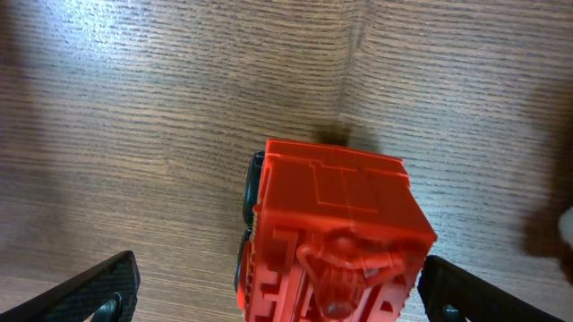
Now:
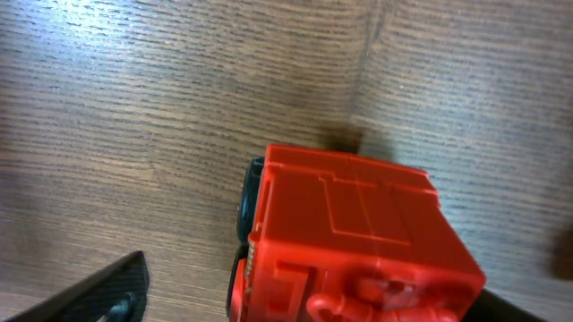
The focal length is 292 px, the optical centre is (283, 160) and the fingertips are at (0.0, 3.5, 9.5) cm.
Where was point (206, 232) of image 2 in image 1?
[215, 220]
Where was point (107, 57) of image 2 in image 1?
[129, 69]
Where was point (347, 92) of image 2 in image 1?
[335, 93]
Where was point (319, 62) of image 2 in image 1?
[310, 68]
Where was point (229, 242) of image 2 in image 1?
[235, 229]
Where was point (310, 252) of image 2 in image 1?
[300, 217]
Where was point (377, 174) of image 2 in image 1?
[358, 162]
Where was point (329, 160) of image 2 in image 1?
[318, 151]
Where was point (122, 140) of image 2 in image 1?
[141, 140]
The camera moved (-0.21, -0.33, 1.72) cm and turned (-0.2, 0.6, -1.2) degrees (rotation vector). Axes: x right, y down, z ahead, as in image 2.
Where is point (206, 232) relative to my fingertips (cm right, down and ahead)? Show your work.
In image 1: (215, 220)
Lens distortion: small
With the camera's turn undone = (215, 220) rotated by (0.2, -0.6, 1.2) degrees = (211, 218)
Parallax in y = 218 - 232 = -14 px
Pixels from centre = 218 - 160 = 58 px
Depth = (focal length * move down - pixels from centre * move ahead) / parallax = (292 * (-0.33) - 58 * 1.72) / (-14) = (-96.36 - 99.76) / (-14) = -196.12 / (-14) = 14.0 cm
Right of the camera = (x - centre x) * depth / focal length = (206 - 283) * 14.0 / 292 = -3.7 cm
Down from the camera = (y - centre y) * depth / focal length = (232 - 160) * 14.0 / 292 = 3.5 cm
From the fingertips = (right, down, depth) - fingertips = (-3.7, 3.5, 14.0) - (0.0, 3.5, 9.5) = (-3.7, 0.0, 4.5) cm
Is that point where the fingertips would close? no
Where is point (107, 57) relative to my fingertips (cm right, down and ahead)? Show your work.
In image 1: (129, 69)
Lens distortion: small
With the camera's turn undone = (129, 69) rotated by (0.2, -0.6, 1.2) degrees = (127, 64)
Parallax in x = 127 - 107 = 20 px
Pixels from centre = 127 - 283 = -156 px
Depth = (focal length * move right - pixels from centre * move ahead) / parallax = (292 * (-0.21) - (-156) * 1.72) / 20 = (-61.32 - (-268.32)) / 20 = 207 / 20 = 10.3 cm
Right of the camera = (x - centre x) * depth / focal length = (107 - 283) * 10.3 / 292 = -6.2 cm
Down from the camera = (y - centre y) * depth / focal length = (57 - 160) * 10.3 / 292 = -3.6 cm
From the fingertips = (right, down, depth) - fingertips = (-6.2, -3.6, 10.3) - (0.0, 3.5, 9.5) = (-6.2, -7.1, 0.8) cm
Is that point where the fingertips would close? no
